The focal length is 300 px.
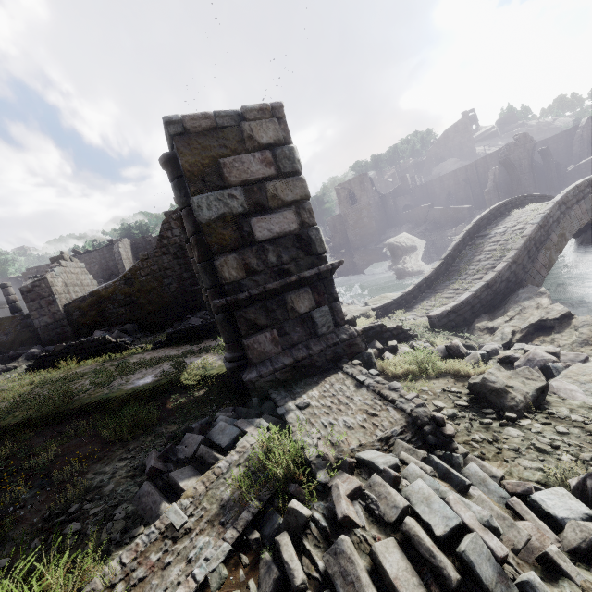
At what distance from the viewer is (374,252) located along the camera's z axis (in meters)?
46.2

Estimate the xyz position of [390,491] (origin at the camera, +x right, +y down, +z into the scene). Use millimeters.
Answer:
(1006, 2076, 3141)

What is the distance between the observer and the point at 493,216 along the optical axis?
16297mm

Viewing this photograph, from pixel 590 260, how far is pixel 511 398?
1785cm

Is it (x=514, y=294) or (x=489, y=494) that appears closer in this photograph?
(x=489, y=494)

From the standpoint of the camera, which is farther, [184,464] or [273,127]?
[273,127]

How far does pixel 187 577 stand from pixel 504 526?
318cm

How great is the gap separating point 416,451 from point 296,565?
193 centimetres

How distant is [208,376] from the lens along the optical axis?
7742 mm

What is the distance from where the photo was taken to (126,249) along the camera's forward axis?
1235 inches

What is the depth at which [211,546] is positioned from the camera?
3260 mm

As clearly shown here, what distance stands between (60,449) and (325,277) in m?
6.39

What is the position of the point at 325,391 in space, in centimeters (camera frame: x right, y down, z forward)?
(59, 193, 595)

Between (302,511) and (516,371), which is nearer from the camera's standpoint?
(302,511)

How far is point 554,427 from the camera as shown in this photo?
4.35 meters

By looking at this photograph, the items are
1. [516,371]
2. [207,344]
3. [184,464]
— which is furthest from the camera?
[207,344]

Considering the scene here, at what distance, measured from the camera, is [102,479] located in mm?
4699

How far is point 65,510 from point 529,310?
12775mm

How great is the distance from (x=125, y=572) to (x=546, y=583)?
12.7 ft

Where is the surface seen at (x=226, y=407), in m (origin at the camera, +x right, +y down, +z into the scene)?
(-1.49, 2.38, 6.31)

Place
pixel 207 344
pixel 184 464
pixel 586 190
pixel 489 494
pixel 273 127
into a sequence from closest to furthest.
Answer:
pixel 489 494
pixel 184 464
pixel 273 127
pixel 207 344
pixel 586 190

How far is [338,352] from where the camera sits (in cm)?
703

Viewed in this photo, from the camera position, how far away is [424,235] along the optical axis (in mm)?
40719
